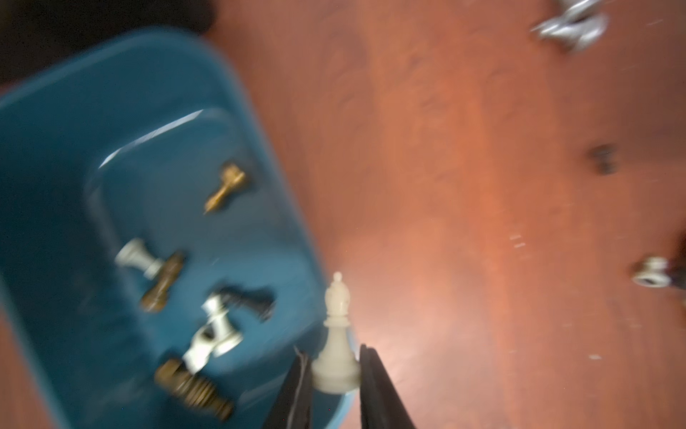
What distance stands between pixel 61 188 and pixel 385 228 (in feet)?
0.811

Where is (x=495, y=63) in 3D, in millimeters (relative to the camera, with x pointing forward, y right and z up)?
(216, 141, 131)

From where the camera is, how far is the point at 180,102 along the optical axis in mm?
185

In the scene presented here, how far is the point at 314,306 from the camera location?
198 millimetres

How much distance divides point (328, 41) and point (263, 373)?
27.0 cm

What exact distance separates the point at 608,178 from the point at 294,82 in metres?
0.292

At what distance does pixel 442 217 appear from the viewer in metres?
0.210

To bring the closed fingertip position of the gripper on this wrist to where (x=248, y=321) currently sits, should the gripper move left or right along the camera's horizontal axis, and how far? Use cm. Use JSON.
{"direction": "left", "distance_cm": 7.4}

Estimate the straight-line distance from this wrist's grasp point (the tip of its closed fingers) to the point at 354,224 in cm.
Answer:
12.2

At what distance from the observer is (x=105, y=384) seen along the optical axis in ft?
0.506

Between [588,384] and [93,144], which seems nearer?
[93,144]

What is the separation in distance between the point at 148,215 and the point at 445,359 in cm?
27.4

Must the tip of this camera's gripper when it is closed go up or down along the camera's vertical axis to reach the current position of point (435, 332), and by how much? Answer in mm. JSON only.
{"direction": "down", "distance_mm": 42}

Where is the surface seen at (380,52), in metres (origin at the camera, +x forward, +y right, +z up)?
(0.213, 0.037, 0.138)

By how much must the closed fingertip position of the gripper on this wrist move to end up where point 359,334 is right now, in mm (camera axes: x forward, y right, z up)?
(110, 18, -42)

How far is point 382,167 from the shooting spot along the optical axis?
0.210 m

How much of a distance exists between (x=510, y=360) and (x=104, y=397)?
304 millimetres

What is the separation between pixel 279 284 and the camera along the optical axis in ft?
0.648

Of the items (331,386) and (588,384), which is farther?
(588,384)

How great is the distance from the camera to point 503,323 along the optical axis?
21.0cm

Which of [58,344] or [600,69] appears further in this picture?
[600,69]

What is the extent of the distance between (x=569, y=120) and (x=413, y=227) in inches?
6.67

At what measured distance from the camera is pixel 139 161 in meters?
0.196

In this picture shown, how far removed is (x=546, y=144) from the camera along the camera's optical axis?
0.215 meters

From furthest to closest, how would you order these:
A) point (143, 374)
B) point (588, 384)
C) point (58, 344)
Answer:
point (588, 384)
point (143, 374)
point (58, 344)

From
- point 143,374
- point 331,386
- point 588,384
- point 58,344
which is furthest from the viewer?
point 588,384

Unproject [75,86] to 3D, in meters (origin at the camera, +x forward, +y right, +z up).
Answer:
(0.145, -0.160, 0.075)
